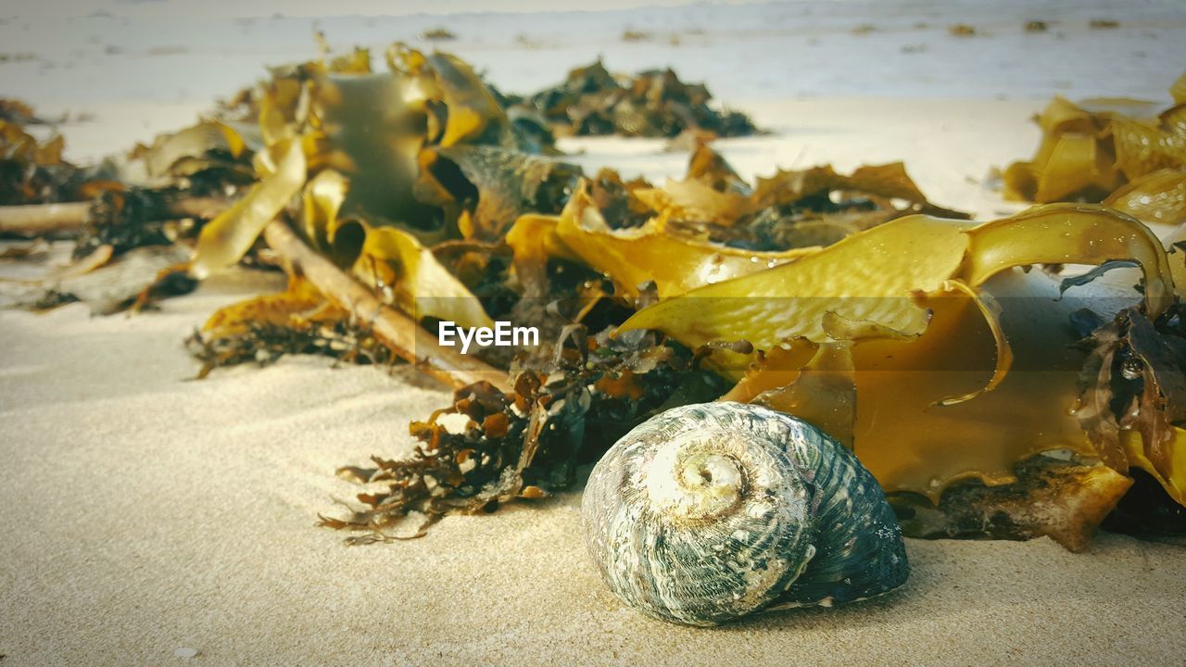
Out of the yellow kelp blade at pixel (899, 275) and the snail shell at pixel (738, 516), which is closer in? Looks like the snail shell.
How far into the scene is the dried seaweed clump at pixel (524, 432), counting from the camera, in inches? It's roughly 11.2 in from the lens.
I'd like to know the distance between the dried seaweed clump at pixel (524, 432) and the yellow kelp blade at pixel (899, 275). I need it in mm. Best guess: 107 mm.
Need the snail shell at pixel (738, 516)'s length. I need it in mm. 68 mm.
